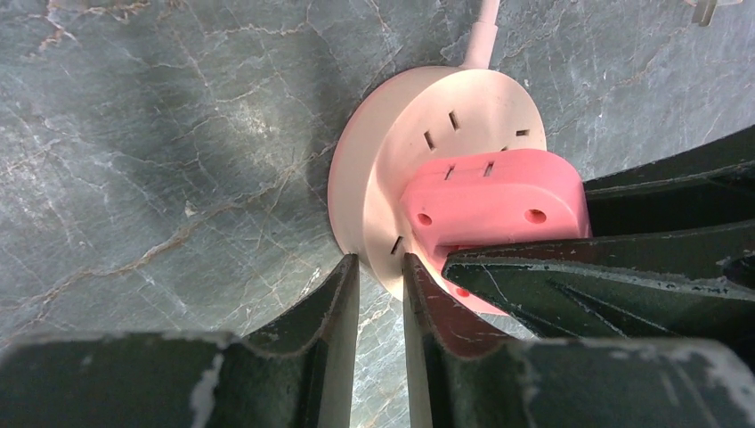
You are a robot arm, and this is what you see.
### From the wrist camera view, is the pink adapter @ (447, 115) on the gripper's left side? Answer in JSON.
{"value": false}

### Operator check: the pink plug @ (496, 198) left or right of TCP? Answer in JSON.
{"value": "right"}

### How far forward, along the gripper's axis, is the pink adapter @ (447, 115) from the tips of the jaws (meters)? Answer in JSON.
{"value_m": 0.035}

